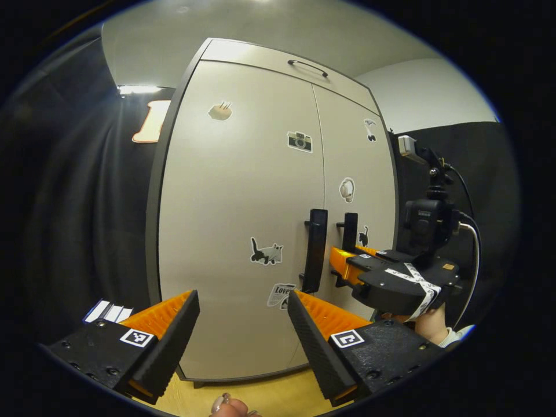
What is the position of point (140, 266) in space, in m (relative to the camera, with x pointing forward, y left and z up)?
(0.606, 0.586, -0.295)

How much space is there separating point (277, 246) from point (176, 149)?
21.7 cm

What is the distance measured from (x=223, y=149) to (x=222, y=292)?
23.8 cm

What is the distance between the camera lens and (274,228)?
0.27 metres

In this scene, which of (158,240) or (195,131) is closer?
(158,240)

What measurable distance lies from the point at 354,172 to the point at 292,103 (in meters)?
0.19

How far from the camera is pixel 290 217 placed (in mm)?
284

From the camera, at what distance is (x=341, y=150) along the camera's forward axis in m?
0.34

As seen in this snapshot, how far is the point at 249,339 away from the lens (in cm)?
25.2

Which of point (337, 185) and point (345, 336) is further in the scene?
point (337, 185)

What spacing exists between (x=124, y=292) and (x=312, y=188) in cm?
91.0

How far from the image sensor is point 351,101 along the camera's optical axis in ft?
1.26

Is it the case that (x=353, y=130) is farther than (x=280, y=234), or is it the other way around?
(x=353, y=130)

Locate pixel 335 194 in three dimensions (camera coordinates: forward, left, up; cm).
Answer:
(32.3, -10.4, 2.9)

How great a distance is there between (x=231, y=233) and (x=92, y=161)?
2.622ft

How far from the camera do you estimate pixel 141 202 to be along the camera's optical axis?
629 mm

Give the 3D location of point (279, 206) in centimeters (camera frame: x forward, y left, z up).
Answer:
(27.8, -0.2, 0.3)

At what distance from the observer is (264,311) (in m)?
0.26

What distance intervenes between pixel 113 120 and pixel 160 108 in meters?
0.27

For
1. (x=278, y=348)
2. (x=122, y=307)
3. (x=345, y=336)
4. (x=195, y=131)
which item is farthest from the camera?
(x=122, y=307)

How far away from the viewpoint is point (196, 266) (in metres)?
0.22

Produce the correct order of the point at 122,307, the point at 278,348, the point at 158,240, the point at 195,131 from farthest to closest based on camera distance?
the point at 122,307 > the point at 278,348 > the point at 195,131 > the point at 158,240

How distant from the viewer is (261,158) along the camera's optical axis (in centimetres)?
26.9
